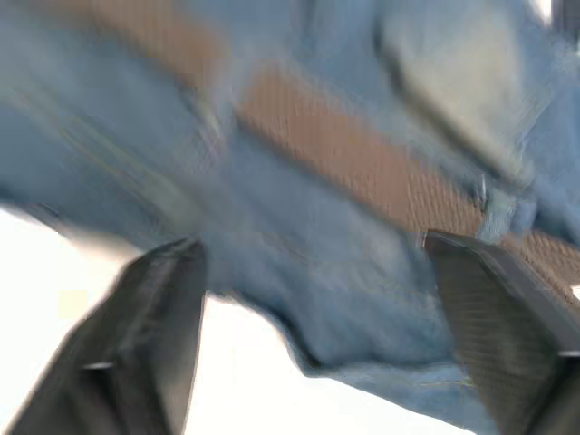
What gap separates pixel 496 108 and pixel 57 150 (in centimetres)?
18.0

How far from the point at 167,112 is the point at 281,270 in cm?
7.0

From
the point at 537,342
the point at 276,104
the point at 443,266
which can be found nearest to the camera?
the point at 537,342

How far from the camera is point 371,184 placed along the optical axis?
137 millimetres

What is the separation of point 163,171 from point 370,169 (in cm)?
7.6

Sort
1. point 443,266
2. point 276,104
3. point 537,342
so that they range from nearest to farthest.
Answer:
point 537,342, point 443,266, point 276,104

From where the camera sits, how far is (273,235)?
0.431 ft

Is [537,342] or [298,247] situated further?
[298,247]

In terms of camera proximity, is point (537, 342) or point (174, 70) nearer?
point (537, 342)

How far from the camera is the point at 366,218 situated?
0.138 metres

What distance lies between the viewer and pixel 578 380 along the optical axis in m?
0.053

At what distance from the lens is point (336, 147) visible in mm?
136

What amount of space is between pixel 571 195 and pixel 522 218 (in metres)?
0.020

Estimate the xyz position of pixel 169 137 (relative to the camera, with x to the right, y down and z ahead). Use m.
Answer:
(-0.042, -0.027, 0.123)

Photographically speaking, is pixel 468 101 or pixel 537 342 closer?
pixel 537 342

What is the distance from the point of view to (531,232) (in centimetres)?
15.2

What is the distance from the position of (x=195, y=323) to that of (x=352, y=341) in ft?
0.234

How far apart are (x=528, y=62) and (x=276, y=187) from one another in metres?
0.143

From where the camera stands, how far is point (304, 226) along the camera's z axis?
13.5 cm

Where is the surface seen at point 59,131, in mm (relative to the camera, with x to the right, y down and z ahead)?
(-79, -28, 119)

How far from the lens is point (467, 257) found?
0.077 m

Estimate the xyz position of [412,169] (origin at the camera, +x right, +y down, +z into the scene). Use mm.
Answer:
(50, -19, 145)

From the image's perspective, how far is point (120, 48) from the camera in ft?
0.403
